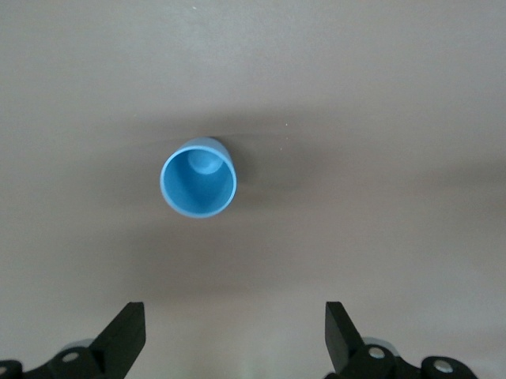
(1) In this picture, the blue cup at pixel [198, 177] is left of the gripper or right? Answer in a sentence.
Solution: Horizontally, the blue cup at pixel [198, 177] is offset from the gripper to the left.
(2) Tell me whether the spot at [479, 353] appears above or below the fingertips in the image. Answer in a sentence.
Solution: In the image, the spot at [479, 353] is below the fingertips.
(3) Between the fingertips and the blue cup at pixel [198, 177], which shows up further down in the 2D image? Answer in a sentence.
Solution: In the 2D image, the fingertips appear further down.
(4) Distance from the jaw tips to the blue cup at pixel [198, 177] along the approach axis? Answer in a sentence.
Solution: The blue cup at pixel [198, 177] lies ahead of the gripper tips, along the gripper axis, by 25.6 cm.
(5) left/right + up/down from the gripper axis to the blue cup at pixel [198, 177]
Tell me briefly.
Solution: Move 6.8 cm left and 6.1 cm up.
